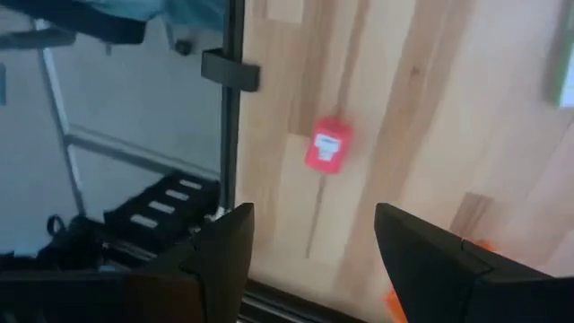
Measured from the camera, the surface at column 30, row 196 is 7 ft away.
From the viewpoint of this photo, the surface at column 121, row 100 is 5 ft away.
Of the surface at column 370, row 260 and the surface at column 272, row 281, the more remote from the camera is the surface at column 272, row 281.
